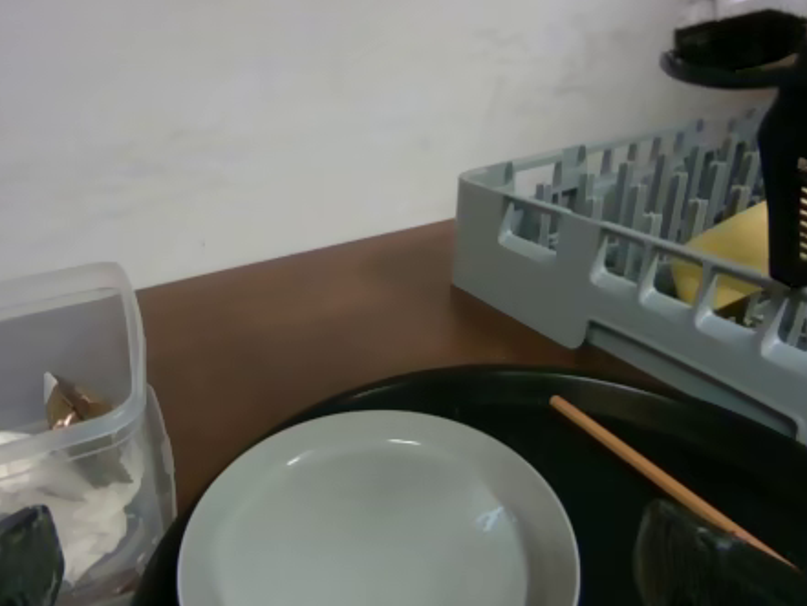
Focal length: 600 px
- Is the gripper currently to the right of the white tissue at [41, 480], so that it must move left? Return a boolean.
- true
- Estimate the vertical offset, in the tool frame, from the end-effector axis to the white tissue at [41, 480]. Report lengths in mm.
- 90 millimetres down
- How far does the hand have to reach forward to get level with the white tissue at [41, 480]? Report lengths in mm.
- about 117 millimetres
